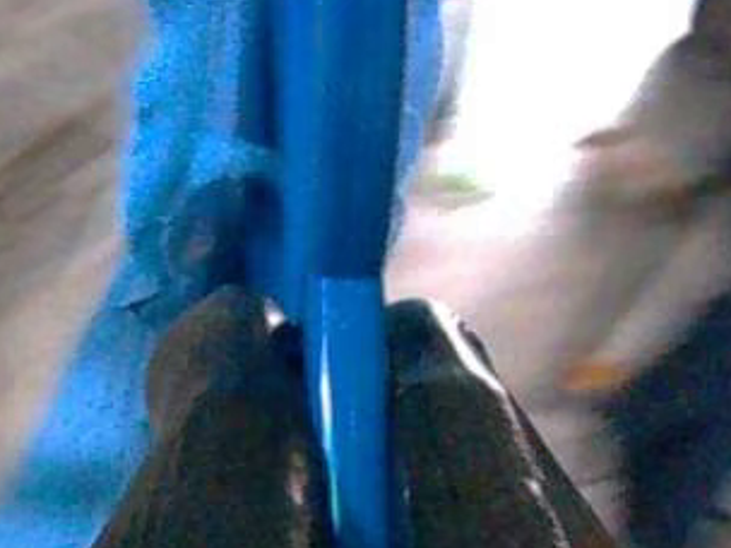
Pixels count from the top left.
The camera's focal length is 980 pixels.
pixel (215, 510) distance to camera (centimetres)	6.0
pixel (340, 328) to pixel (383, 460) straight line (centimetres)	1.1
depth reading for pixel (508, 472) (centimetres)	6.7
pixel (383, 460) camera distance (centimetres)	7.0
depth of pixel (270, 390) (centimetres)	7.2
